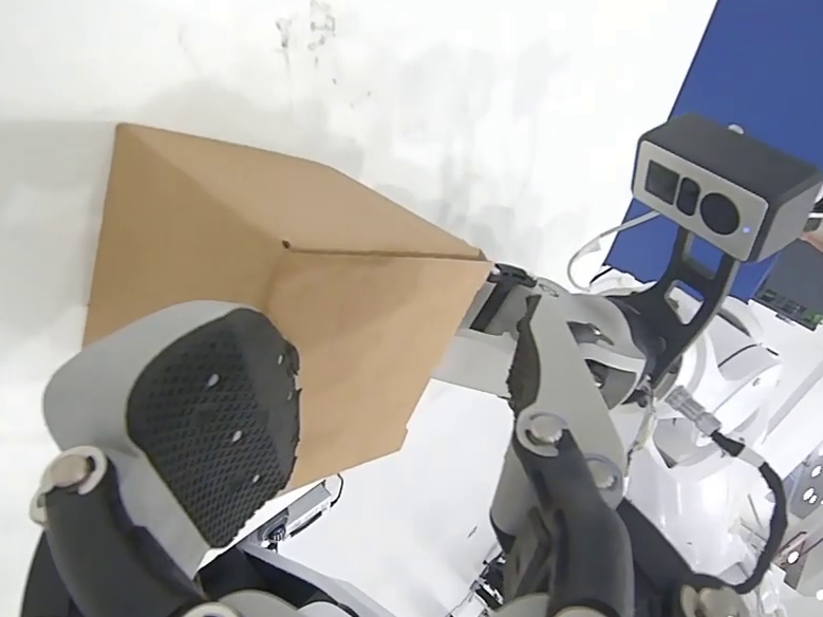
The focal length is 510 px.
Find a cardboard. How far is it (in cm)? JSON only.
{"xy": [373, 290], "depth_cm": 12.8}
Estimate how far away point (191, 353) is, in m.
0.084
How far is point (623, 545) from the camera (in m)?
0.071
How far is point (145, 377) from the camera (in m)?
0.081
